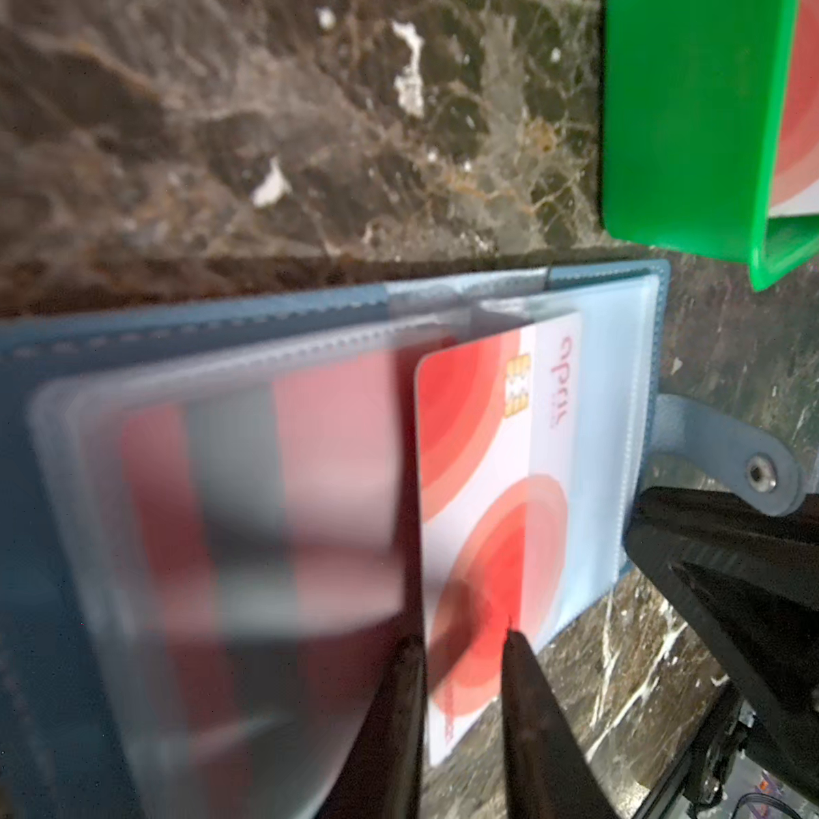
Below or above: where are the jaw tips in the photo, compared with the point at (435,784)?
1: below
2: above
2

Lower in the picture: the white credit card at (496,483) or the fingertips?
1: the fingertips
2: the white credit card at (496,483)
1

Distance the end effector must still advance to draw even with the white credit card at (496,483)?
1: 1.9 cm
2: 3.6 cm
1

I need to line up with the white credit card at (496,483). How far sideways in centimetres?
Right by 0.8 cm

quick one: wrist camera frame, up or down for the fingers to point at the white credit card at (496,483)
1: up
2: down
1

